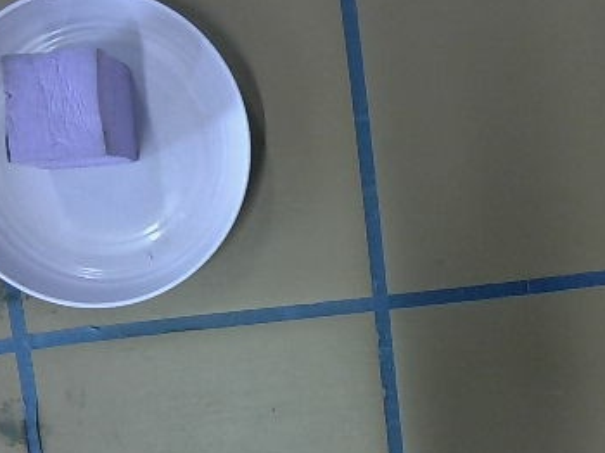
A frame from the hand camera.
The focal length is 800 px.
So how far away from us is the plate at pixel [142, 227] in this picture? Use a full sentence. Along the camera's viewing axis, the plate at pixel [142, 227] is 20.9in out.
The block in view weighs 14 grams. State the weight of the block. 14 grams
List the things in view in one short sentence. There is a purple block, a round white dish and strips of blue tape on a brown surface.
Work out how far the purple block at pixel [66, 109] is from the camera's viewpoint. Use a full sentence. The distance between the camera and the purple block at pixel [66, 109] comes out to 18.5in.
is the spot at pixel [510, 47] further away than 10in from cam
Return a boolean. true
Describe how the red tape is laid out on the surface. The tape is blue, not red, and its strips cross to form a grid.
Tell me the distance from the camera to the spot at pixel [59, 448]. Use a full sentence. Along the camera's viewing axis, the spot at pixel [59, 448] is 21.4in out.
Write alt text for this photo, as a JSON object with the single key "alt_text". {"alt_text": "A purple block on a round white plate, on a brown surface marked with lines of blue tape."}
